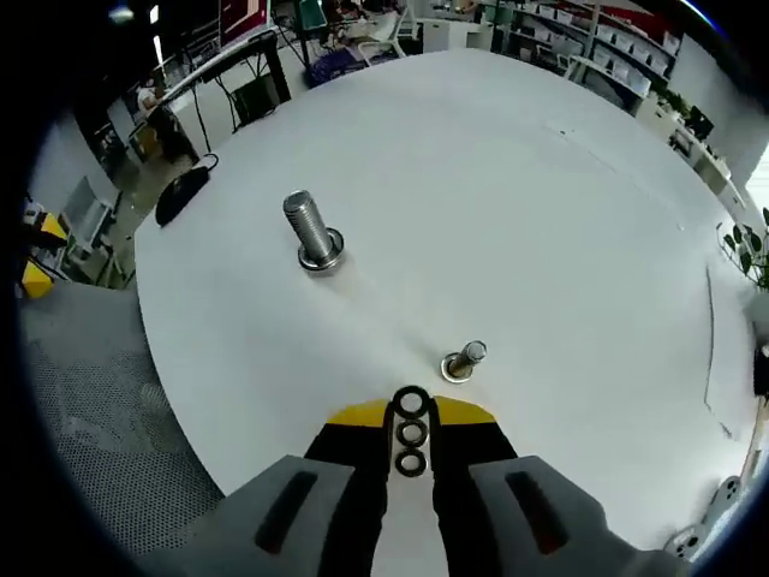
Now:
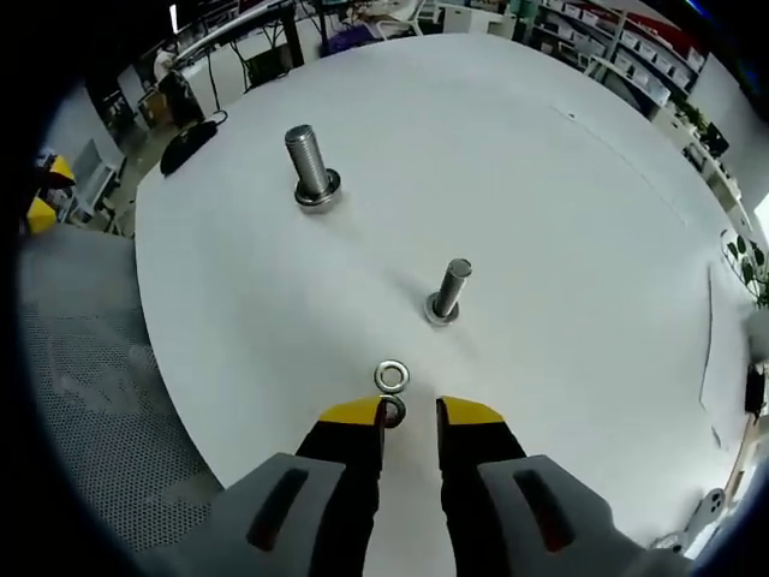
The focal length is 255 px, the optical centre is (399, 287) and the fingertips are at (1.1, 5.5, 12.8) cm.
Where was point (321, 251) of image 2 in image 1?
[330, 317]
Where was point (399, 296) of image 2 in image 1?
[414, 357]
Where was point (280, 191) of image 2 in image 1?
[281, 250]
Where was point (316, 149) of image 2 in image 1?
[317, 215]
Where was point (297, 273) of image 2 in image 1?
[309, 340]
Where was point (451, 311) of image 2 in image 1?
[465, 369]
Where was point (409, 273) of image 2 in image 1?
[421, 333]
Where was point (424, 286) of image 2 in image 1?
[437, 344]
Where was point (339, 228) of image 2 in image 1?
[346, 292]
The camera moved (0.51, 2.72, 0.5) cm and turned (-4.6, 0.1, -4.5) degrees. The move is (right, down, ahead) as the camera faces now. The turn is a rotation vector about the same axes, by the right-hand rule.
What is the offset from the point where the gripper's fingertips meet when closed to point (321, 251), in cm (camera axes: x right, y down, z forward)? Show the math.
Same point in image 1: (330, 317)
Lens distortion: small
Without the rotation = (330, 317) rotated by (4.6, -0.1, 4.5) degrees = (329, 291)
Parallax in y = 291 - 251 = 40 px
Pixels from centre = 291 - 287 = 4 px
Depth = (focal length · move down - pixels from centre · move ahead) / parallax = (255 · 2.72 - 4 · 0.5) / 40 = (693.6 - 2) / 40 = 691.6 / 40 = 17.3 cm
Right of the camera ≈ -5.5 cm
Down from the camera ≈ -2.6 cm
Offset = (right, down, depth) - fingertips = (-5.5, -2.6, 17.3) - (1.1, 5.5, 12.8) = (-6.6, -8.1, 4.5) cm
Between the fingers? no
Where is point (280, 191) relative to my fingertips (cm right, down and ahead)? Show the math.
Same point in image 1: (281, 250)
Lens distortion: too large to triangulate
Depth by eye ≈ 19.1 cm
Right of the camera ≈ -10.3 cm
Down from the camera ≈ -8.3 cm
Offset = (right, down, depth) - fingertips = (-10.3, -8.3, 19.1) - (1.1, 5.5, 12.8) = (-11.4, -13.8, 6.3) cm
Between the fingers? no
